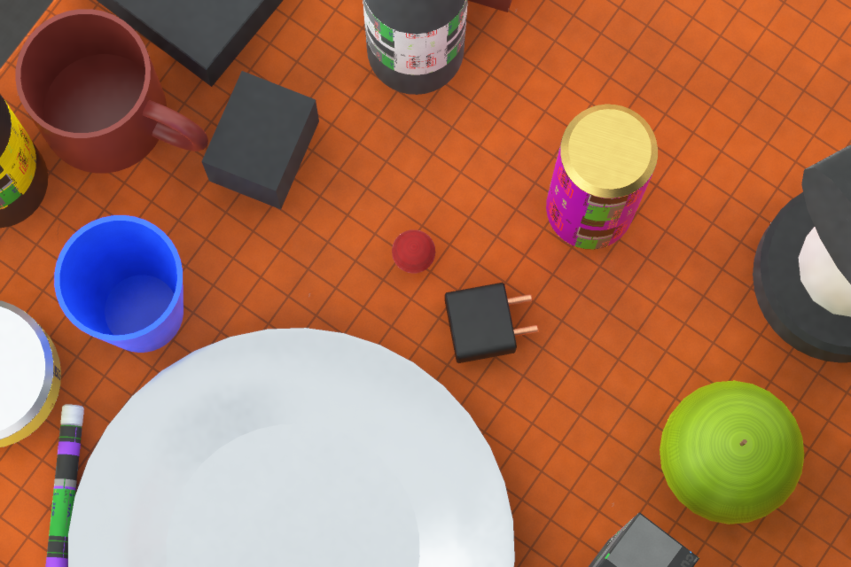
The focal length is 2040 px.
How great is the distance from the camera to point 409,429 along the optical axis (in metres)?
1.199

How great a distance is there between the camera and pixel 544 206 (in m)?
1.239

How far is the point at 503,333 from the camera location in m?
1.201

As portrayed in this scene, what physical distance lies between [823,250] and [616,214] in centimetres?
11.6

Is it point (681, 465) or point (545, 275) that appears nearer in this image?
point (681, 465)

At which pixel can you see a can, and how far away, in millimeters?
(600,175), 1105 millimeters

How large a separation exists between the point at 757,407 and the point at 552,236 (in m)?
0.172

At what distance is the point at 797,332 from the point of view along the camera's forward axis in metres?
1.191

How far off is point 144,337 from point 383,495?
17.3 centimetres

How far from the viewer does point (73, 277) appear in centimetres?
115.3

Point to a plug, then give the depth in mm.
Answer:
(483, 322), 1203 mm

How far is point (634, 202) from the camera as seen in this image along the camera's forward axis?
3.739ft

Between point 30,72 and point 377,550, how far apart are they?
346mm

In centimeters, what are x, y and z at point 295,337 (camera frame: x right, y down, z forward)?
(-7.6, 3.2, 120.1)

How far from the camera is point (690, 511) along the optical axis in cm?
120.2

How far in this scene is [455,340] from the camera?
1.201 metres

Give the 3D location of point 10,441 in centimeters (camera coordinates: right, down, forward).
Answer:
(-24.3, 9.2, 119.4)

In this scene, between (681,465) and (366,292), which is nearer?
(681,465)
